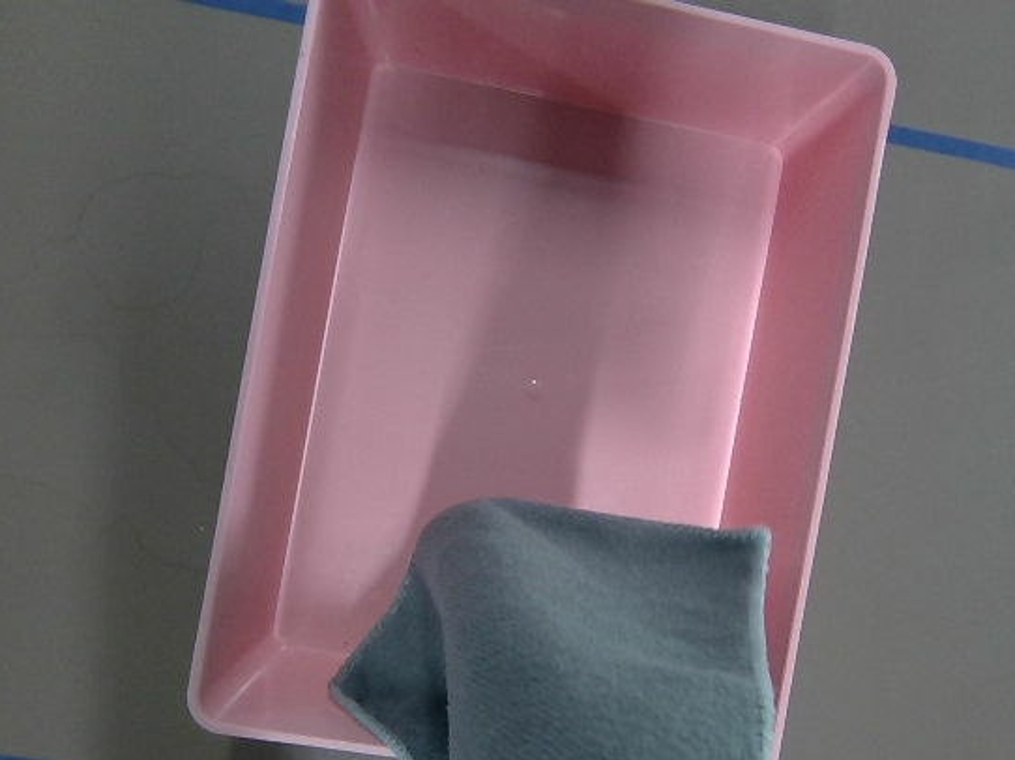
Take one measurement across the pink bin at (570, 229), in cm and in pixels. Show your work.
Physical size ~ 24.3 cm
Opposite edges: (252, 333), (831, 435)
Apparent size = sqrt((831 - 252)**2 + (435 - 333)**2) = 588 px
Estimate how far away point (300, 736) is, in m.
0.351
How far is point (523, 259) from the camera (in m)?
0.453
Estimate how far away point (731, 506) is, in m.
0.455
